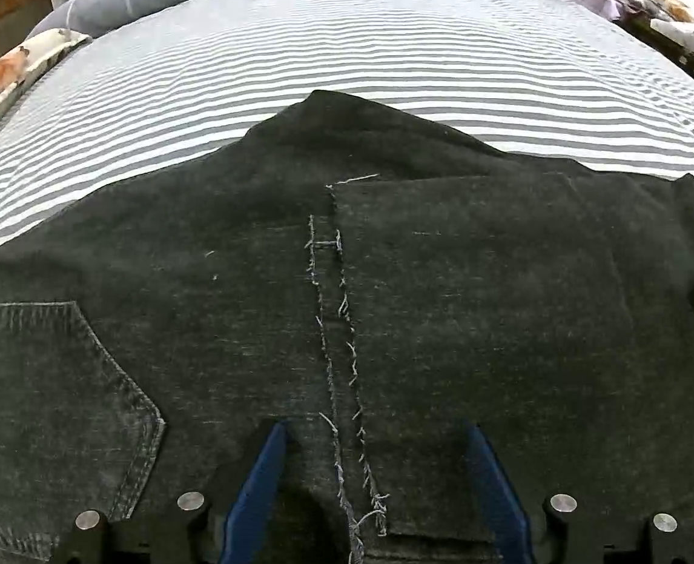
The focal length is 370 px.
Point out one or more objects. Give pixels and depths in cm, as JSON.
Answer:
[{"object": "striped bed", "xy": [373, 72], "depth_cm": 26.3}]

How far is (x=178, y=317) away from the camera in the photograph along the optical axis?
0.129 metres

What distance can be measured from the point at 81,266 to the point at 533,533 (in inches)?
7.22

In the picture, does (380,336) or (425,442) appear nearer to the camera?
(425,442)

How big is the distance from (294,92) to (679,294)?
0.869ft

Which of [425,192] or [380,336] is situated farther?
[425,192]

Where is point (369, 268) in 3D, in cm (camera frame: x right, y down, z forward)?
(0.8, -0.5, 13.5)

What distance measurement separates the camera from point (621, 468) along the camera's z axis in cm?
8.9

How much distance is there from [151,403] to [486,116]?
0.816 feet

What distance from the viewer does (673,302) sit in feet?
0.394

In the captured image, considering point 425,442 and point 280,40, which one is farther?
point 280,40

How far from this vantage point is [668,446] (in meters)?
0.090

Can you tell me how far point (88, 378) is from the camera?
0.115 meters

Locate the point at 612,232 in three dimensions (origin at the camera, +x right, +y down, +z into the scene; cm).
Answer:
(12.1, -2.7, 14.0)

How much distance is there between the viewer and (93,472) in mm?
98

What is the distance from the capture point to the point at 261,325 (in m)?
0.128

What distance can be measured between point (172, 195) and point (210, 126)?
0.088m

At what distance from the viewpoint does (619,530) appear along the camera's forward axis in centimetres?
5.0
